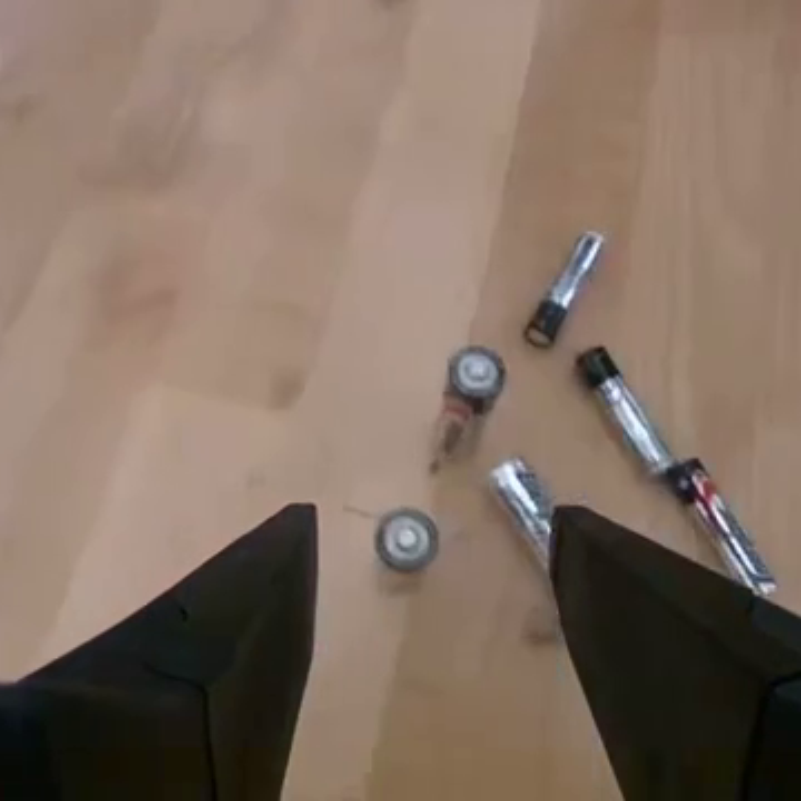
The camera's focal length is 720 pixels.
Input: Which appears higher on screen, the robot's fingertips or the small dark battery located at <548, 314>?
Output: the small dark battery located at <548, 314>
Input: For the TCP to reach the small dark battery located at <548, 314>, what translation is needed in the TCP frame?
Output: right 0.039 m, up 0.008 m, forward 0.118 m
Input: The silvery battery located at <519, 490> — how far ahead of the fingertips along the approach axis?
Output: 0.081 m
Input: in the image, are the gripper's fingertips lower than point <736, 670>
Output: no
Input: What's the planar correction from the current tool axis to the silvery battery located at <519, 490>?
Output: right 0.026 m, down 0.033 m
